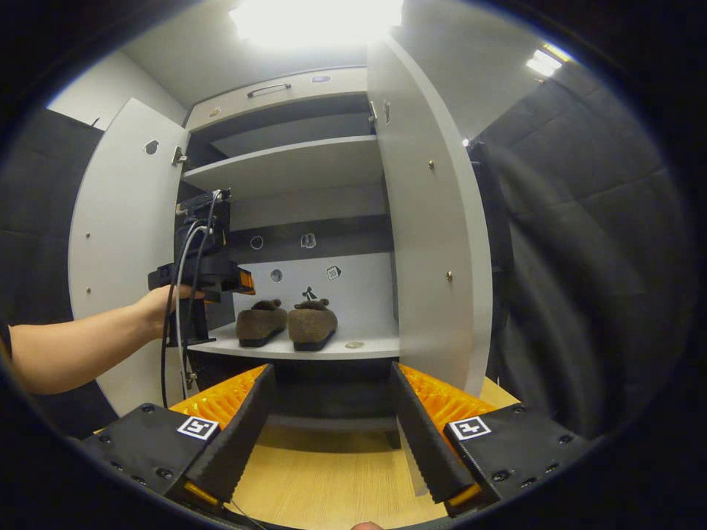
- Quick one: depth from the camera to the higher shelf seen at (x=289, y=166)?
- About 49.5 centimetres
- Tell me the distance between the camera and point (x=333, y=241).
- About 65.4 centimetres
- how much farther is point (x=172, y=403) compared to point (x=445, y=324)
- About 11.7 centimetres
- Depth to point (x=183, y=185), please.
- About 42.7 centimetres
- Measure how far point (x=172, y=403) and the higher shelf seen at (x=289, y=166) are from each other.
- About 65.1 centimetres
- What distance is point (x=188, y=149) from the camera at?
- About 41.3 centimetres
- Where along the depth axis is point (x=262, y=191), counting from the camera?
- About 62.3 centimetres
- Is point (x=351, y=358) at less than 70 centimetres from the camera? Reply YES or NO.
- YES
